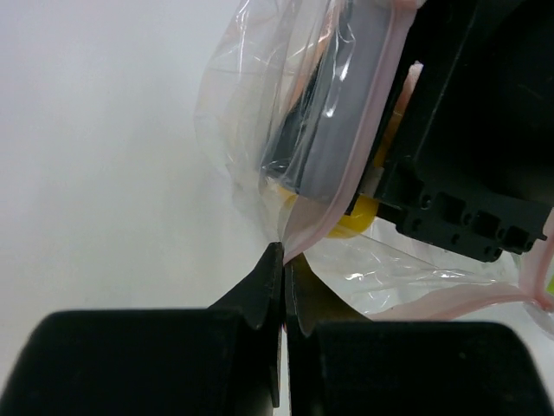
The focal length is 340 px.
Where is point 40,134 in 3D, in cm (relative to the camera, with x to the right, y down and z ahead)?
(-19.0, -5.8, 26.3)

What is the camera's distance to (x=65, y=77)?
0.967 ft

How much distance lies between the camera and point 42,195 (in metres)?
0.24

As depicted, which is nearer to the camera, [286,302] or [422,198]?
[286,302]

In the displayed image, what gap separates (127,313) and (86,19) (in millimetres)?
401

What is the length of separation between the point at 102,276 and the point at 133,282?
2.1 centimetres

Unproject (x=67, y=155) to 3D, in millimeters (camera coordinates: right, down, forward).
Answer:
(-169, -42, 266)

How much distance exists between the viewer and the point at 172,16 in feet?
1.28

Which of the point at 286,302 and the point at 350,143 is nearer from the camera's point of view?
the point at 286,302

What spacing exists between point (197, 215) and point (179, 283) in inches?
2.44

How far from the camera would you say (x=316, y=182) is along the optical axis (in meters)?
0.13

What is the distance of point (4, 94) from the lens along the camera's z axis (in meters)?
0.27

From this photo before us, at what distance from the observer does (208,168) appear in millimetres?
320

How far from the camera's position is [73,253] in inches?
9.34

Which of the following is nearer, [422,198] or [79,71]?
[422,198]

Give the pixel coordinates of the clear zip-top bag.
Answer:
(251,130)

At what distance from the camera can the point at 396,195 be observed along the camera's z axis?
0.12m
